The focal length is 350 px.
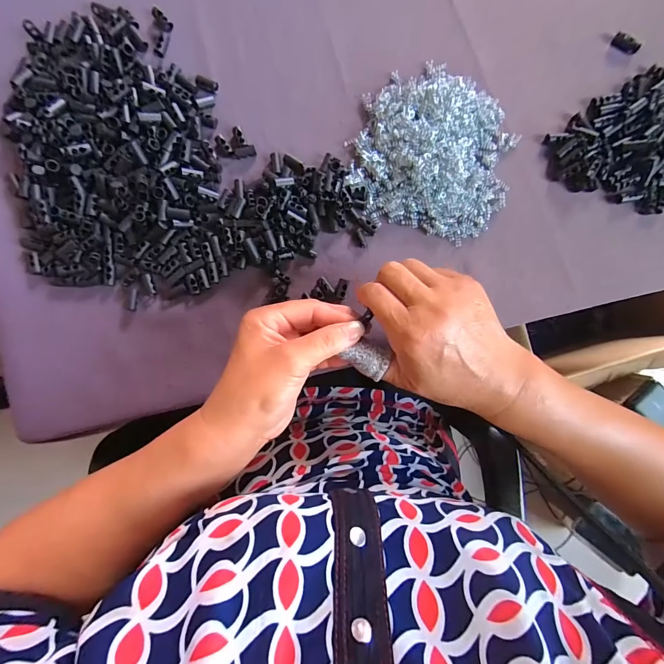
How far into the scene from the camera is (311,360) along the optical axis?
22.9cm

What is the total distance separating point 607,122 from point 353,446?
37.7 cm

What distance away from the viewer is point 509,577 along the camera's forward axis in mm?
197

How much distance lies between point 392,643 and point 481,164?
1.168 ft

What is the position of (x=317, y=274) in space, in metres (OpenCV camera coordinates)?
(-0.013, -0.052, 0.319)

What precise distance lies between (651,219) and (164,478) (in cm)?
46.9

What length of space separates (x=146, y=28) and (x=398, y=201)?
10.71 inches

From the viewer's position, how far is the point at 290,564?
192 mm

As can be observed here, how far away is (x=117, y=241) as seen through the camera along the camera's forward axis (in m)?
0.307

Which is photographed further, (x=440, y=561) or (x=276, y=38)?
(x=276, y=38)

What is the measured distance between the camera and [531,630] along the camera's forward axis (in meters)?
0.177

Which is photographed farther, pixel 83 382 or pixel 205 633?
pixel 83 382

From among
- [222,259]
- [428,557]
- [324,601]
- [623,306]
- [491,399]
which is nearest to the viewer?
[324,601]

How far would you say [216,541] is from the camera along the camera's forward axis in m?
0.200

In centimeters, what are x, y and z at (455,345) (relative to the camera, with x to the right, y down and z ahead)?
(8.2, 0.9, 23.1)

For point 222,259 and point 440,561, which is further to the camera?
point 222,259

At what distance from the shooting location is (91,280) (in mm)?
305

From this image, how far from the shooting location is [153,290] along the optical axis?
30.9 centimetres

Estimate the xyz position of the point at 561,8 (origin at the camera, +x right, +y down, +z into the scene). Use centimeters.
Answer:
(22.0, -30.9, 33.5)

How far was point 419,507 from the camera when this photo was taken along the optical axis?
23.7 centimetres

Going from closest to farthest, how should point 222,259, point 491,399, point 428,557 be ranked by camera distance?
point 428,557, point 491,399, point 222,259

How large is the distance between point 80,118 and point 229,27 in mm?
155

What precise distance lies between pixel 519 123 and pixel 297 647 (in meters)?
0.429
